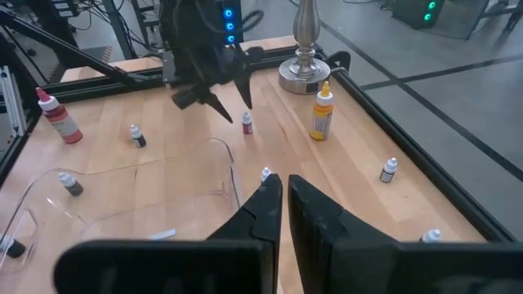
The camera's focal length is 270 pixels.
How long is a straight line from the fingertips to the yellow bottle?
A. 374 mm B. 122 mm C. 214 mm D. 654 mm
A
